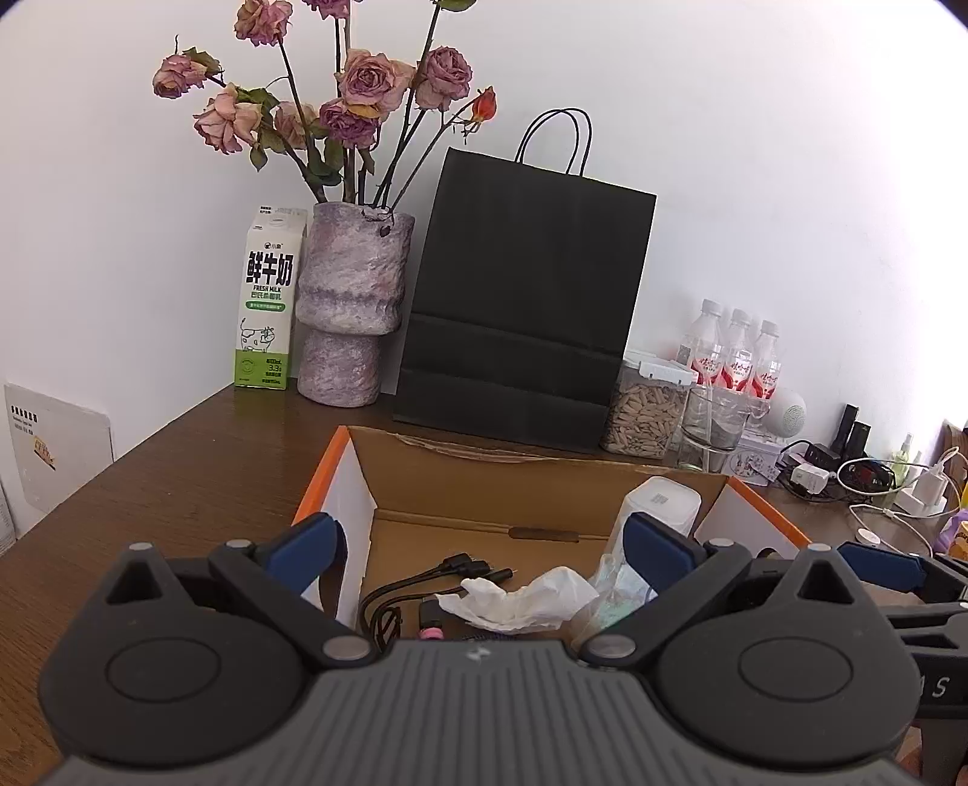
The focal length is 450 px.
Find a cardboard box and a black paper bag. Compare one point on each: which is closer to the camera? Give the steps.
Cardboard box: pixel (411, 503), depth ≈ 32.6 cm
Black paper bag: pixel (532, 260), depth ≈ 48.7 cm
Compare the depths: 32.6 < 48.7
Answer: cardboard box
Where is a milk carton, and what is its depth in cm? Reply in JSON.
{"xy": [273, 246], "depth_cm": 48.1}
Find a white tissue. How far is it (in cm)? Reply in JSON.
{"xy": [559, 593], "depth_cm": 19.8}
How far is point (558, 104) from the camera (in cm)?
51.9
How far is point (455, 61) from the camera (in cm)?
35.9
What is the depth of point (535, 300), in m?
0.498
